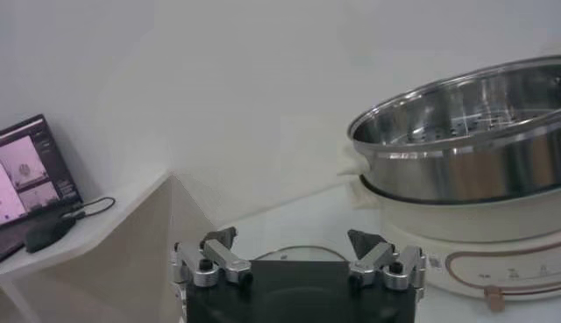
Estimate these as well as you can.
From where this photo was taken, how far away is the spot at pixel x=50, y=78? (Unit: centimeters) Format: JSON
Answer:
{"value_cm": 72.5}
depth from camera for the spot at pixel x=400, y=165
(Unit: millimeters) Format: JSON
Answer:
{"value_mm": 324}
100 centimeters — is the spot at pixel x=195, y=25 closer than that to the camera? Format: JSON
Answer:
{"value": true}
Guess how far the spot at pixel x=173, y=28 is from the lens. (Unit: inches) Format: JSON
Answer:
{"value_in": 26.9}
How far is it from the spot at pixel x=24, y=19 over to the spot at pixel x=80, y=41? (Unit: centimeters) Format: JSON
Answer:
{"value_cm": 13.2}
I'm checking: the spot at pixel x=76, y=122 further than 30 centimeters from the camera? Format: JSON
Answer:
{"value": true}
